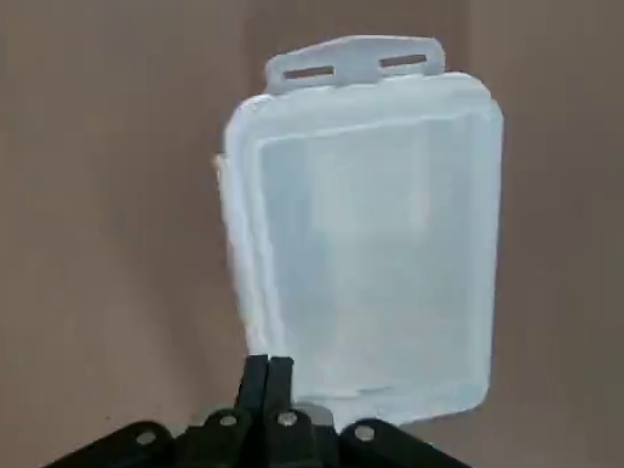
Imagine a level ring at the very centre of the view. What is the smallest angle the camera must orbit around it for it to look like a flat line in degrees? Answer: 65
